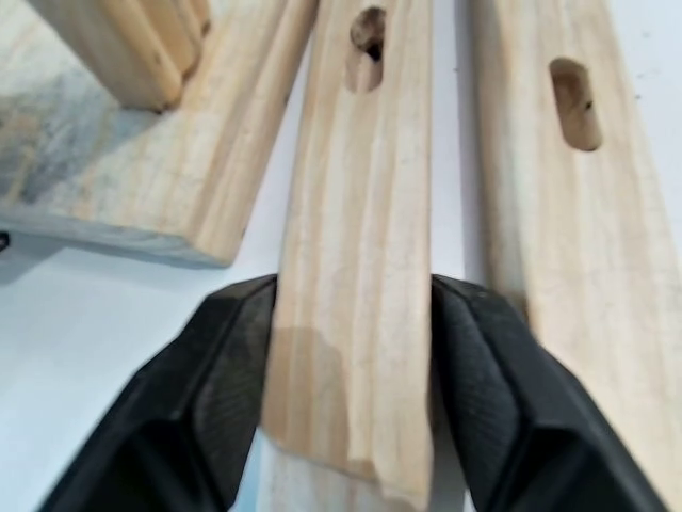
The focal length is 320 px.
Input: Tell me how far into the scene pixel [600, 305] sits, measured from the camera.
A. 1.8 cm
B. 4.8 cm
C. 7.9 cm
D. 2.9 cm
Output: C
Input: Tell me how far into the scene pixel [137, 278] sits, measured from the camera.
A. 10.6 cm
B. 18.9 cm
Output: A
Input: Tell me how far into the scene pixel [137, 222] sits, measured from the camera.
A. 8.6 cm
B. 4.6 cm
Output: A
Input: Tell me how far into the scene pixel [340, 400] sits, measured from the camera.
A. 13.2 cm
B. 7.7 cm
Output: B
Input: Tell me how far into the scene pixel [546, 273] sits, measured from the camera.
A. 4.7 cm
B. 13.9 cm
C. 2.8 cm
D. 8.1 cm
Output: D
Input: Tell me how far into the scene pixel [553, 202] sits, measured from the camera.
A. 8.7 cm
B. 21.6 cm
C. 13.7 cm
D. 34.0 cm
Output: A
